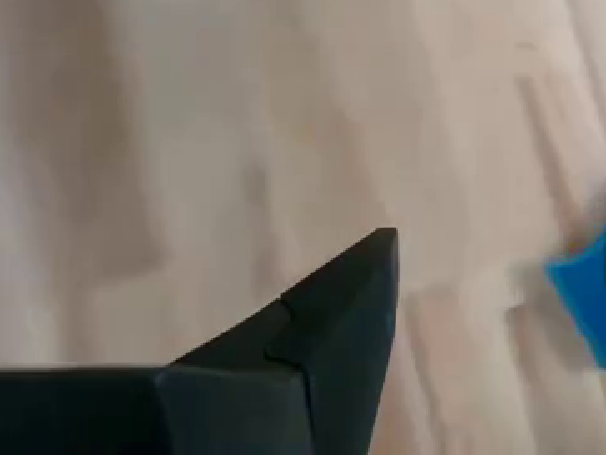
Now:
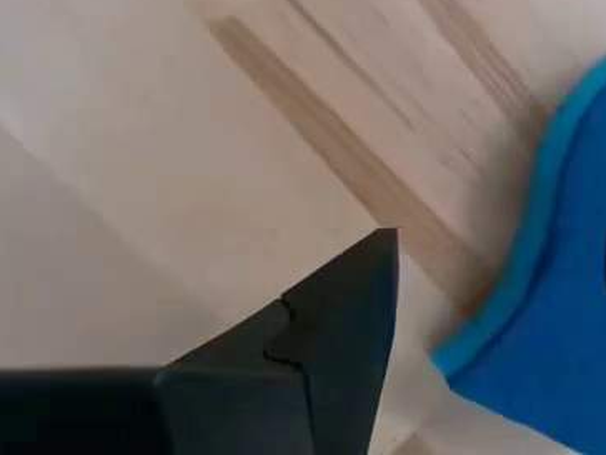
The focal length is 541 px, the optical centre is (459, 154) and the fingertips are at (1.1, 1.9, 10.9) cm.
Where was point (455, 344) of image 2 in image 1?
[565, 254]
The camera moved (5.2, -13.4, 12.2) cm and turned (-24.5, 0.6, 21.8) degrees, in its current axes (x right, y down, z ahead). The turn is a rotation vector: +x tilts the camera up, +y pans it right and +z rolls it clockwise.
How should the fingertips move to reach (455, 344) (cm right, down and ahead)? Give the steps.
Match in image 1: (565, 254)
Lens distortion: small
Corrected for the turn = (565, 254) rotated by (24.5, -0.6, -21.8) degrees = (548, -23)
Shift in y = -23 - 344 = -367 px
Pixels from centre = -23 - 154 = -177 px
Depth = (focal length * move down - pixels from centre * move ahead) / shift = (541 * (-13.4) - (-177) * 12.2) / (-367) = (-7249.4 - (-2159.4)) / (-367) = -5090 / (-367) = 13.9 cm
Right of the camera = (x - centre x) * depth / focal length = (455 - 459) * 13.9 / 541 = -0.1 cm
Down from the camera = (y - centre y) * depth / focal length = (344 - 154) * 13.9 / 541 = 4.9 cm
Offset = (right, down, depth) - fingertips = (-0.1, 4.9, 13.9) - (1.1, 1.9, 10.9) = (-1.2, 3.0, 3.0) cm
Between the fingers? no
